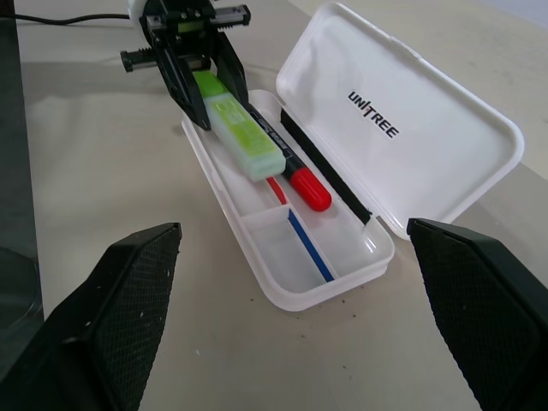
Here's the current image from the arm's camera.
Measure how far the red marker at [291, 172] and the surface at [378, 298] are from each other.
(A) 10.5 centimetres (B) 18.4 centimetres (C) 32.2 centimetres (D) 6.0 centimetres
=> A
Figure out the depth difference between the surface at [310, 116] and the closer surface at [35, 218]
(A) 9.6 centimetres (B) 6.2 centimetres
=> B
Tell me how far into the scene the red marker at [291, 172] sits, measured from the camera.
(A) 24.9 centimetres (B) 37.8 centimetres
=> A
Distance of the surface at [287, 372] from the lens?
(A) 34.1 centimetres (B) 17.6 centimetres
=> B
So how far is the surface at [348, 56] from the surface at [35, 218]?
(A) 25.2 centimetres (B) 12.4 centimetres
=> A
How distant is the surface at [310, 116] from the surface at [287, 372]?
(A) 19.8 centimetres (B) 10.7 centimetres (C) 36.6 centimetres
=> A
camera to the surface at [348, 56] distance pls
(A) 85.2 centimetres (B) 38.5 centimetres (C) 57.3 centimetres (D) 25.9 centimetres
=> D
